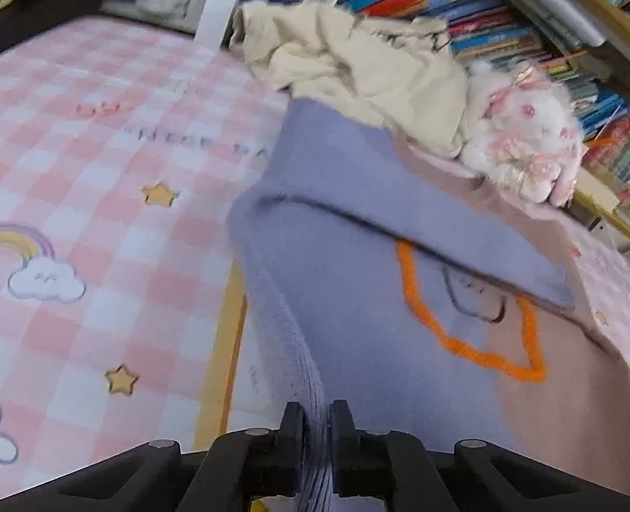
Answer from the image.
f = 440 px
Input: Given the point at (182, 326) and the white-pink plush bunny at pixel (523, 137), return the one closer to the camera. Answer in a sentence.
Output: Of the point at (182, 326) and the white-pink plush bunny at pixel (523, 137), the shallower in depth is the point at (182, 326).
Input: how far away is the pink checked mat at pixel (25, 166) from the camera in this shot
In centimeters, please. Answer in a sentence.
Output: Looking through the camera, the pink checked mat at pixel (25, 166) is about 25.4 cm away.
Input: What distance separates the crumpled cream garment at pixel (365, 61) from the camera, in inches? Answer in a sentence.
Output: In camera coordinates, the crumpled cream garment at pixel (365, 61) has a depth of 20.1 in.
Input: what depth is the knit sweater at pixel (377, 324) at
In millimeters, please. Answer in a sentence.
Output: Along the camera's viewing axis, the knit sweater at pixel (377, 324) is 253 mm out.
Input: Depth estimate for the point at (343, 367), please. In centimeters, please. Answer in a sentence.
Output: The point at (343, 367) appears at a camera distance of 22.1 cm.
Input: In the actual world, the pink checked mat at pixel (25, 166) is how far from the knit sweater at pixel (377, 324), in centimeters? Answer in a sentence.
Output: The direct distance between the pink checked mat at pixel (25, 166) and the knit sweater at pixel (377, 324) works out to 26.1 cm.
